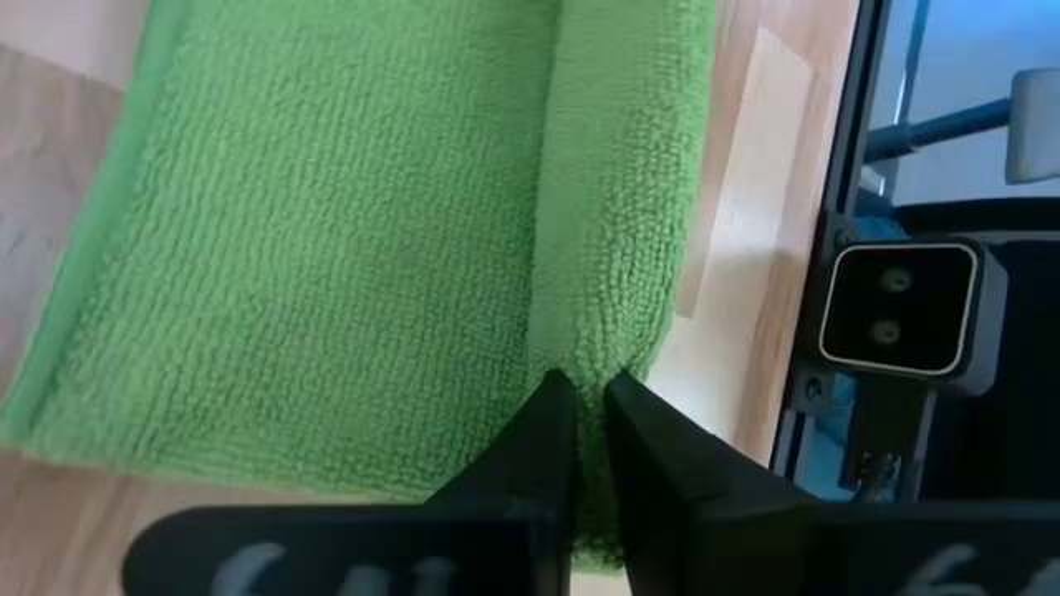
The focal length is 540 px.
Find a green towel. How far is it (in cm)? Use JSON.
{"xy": [572, 355], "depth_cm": 10.3}
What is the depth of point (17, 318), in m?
0.092
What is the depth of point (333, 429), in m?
0.108
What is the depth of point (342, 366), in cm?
11.0
